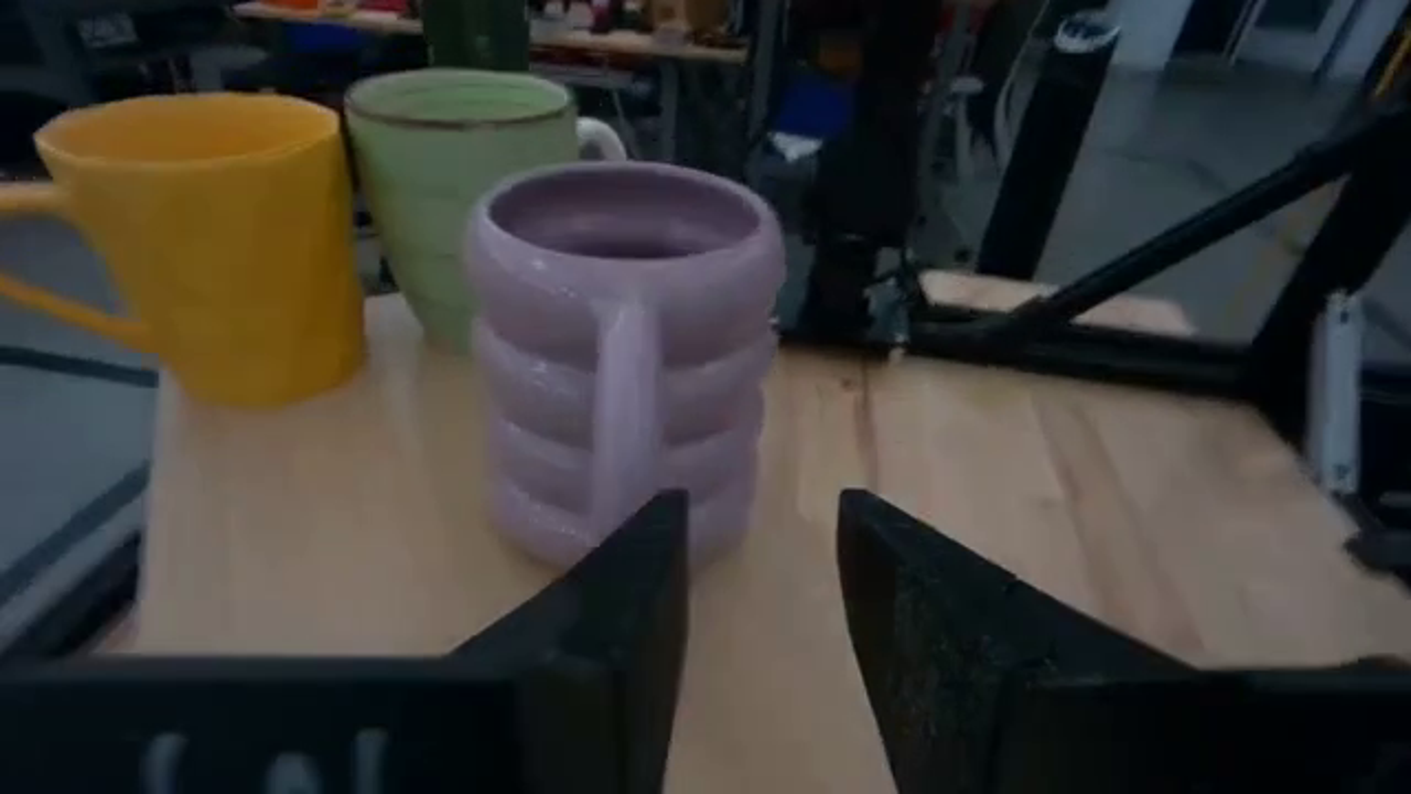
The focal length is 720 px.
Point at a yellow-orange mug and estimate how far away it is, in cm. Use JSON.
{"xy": [199, 186], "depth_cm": 22.1}
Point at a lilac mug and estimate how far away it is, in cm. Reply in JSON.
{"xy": [614, 378], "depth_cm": 14.8}
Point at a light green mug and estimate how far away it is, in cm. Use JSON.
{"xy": [453, 129], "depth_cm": 25.1}
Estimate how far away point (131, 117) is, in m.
0.256
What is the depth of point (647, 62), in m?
3.007
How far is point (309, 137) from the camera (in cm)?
26.7
